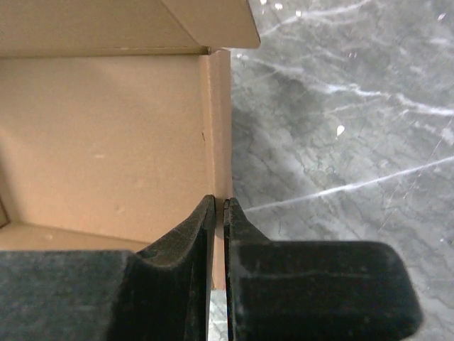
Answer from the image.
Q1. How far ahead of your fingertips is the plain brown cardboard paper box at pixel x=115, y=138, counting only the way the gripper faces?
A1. Counting only the direction the gripper points, the plain brown cardboard paper box is ahead of the jaw tips by 49 mm.

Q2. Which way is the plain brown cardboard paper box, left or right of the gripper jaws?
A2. To reach the plain brown cardboard paper box, the hand has to go left.

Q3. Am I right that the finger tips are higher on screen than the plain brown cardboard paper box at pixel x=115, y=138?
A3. No.

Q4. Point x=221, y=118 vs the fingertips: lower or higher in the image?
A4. Point x=221, y=118 is higher in the image.

